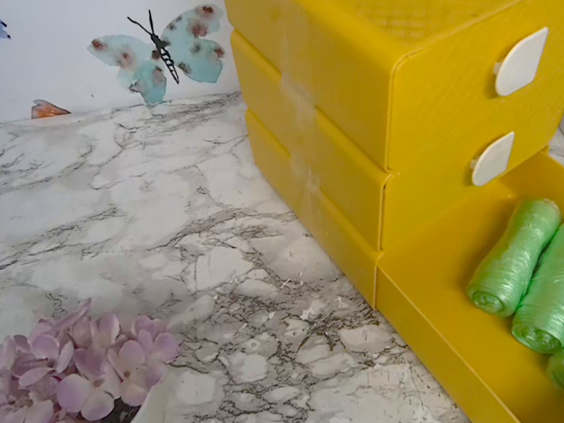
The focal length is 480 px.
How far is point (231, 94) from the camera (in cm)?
59.2
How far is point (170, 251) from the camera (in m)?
0.445
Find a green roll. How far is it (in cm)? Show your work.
Location: (504, 273)
Edge pixels: (484, 310), (541, 199)
Apparent span = √((541 − 484)² + (310 − 199)²) = 125 px
Actual span ≈ 10.3 cm
Distance from the camera = focal length × actual span / apparent span = 480 × 10.3 / 125 = 39.6 cm
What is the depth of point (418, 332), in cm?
34.3
